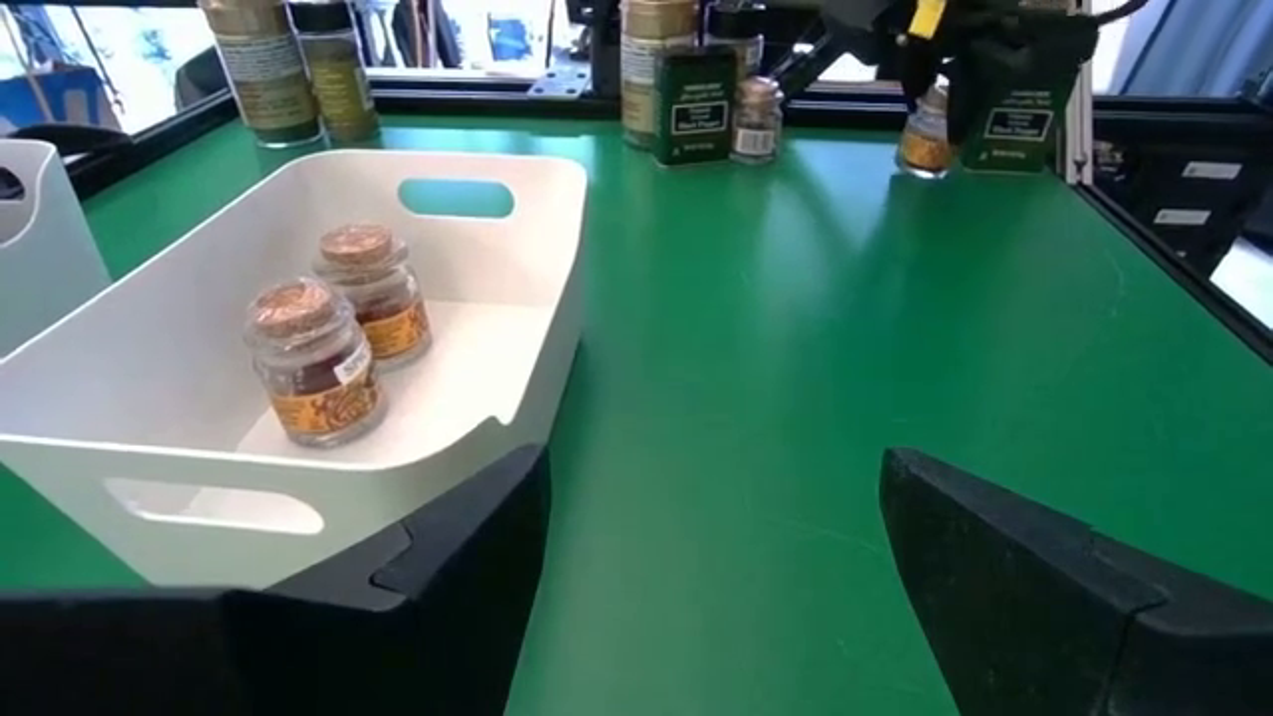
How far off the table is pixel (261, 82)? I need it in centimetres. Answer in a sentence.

Its height is 5.2 cm.

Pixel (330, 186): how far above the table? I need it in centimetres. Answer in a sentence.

Its height is 6.8 cm.

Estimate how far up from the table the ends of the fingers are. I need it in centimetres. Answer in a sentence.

I'd estimate 10.8 cm.

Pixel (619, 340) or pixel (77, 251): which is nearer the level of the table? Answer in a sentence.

It's pixel (619, 340).

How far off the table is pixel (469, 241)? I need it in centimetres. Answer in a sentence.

Its height is 3.9 cm.

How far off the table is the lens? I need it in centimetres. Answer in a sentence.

It's 19.1 cm up.

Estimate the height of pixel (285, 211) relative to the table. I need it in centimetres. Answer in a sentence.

Its height is 6.7 cm.

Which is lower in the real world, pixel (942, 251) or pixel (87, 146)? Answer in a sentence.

Pixel (942, 251) is lower.

